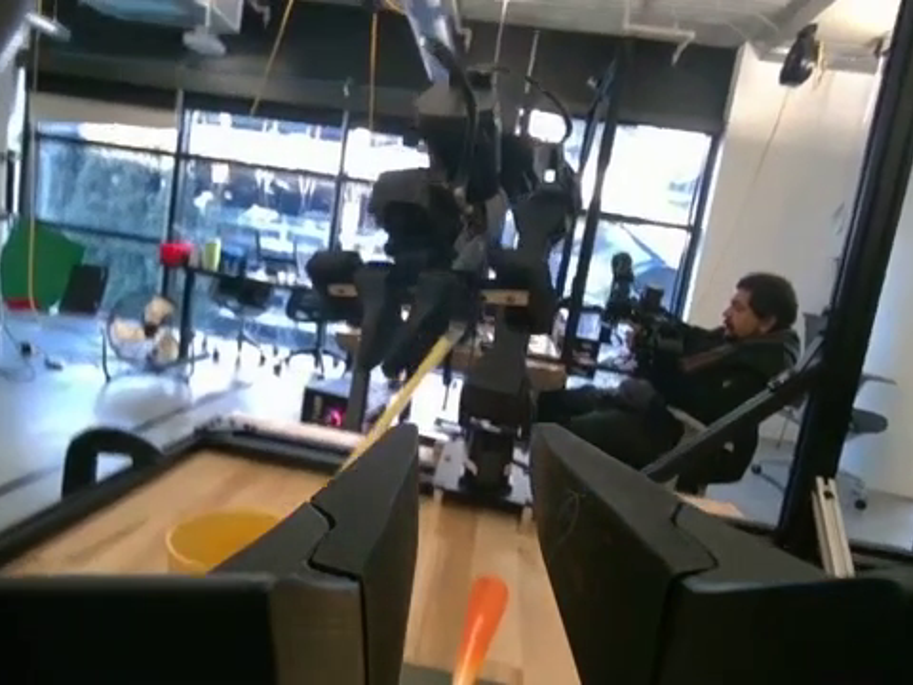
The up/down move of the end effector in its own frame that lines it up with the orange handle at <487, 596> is 0.184 metres down.
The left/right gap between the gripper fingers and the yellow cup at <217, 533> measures 0.142 metres left.
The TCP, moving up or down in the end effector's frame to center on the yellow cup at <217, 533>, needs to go 0.190 metres down.
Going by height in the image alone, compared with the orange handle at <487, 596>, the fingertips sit higher.
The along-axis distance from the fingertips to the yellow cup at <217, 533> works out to 0.232 metres.
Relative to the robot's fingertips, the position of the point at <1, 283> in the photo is higher.
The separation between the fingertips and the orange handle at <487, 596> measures 0.252 metres.
